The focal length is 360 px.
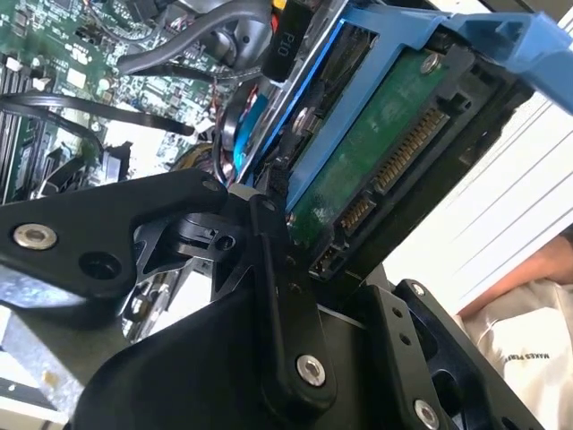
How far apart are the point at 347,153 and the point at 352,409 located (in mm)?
75

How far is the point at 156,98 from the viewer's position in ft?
0.997

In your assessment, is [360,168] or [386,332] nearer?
[386,332]

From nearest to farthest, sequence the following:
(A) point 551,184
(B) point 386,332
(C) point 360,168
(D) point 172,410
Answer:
(D) point 172,410 → (B) point 386,332 → (C) point 360,168 → (A) point 551,184

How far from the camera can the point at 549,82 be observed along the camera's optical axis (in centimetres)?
7.5

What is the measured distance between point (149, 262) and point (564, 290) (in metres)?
0.765

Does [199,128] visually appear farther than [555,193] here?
No

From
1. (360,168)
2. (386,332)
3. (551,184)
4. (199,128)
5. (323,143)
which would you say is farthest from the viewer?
(551,184)

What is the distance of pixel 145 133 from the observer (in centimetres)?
31.3

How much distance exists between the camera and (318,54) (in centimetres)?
16.2

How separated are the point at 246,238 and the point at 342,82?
0.074m

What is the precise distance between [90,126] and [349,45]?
0.266 meters

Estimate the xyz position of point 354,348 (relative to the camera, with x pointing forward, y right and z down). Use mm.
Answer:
(85, 16, 32)

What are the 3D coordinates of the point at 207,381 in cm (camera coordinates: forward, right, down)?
(6.1, -1.3, 2.9)

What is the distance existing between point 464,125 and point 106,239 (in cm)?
8.4

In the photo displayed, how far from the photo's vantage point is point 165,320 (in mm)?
241

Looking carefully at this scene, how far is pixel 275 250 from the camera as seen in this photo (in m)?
0.091

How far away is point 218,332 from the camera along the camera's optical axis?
7.0 centimetres

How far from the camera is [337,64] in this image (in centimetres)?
14.9

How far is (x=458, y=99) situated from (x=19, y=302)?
0.099m

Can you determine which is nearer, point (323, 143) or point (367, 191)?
point (367, 191)

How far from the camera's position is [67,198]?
2.95 inches

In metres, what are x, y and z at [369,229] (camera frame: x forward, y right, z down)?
(0.100, 0.024, 0.004)
